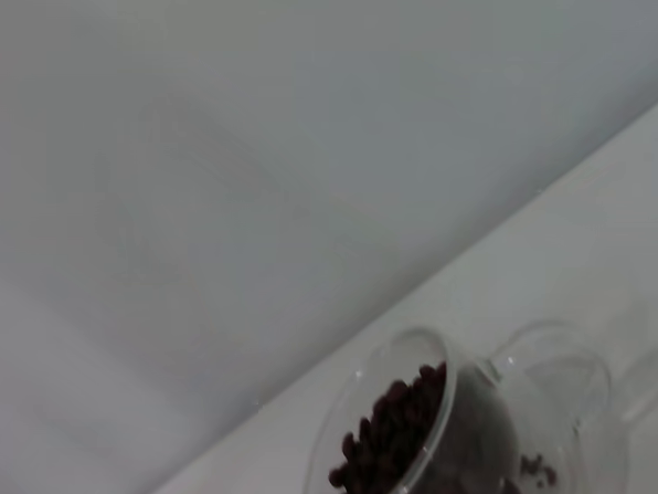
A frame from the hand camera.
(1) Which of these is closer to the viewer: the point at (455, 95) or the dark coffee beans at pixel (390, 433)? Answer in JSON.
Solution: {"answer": "dark coffee beans at pixel (390, 433)"}
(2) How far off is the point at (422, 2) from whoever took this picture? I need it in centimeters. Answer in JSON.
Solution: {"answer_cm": 38.3}
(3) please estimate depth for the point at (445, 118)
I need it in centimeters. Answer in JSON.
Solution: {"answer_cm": 42.4}
